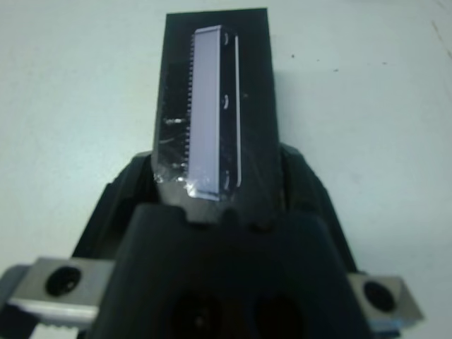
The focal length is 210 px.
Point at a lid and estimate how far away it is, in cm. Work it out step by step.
Location: (215, 106)
Edge pixels: (156, 122), (275, 115)
Size in the image = sqrt((275 - 156)**2 + (122 - 115)**2) = 119 px
Actual size ~ 5.4 cm
Depth = focal length * actual size / size in the image = 210 * 5.4 / 119 = 9.5 cm
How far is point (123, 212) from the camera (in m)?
0.072
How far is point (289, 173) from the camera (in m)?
0.088
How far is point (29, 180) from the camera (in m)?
0.140
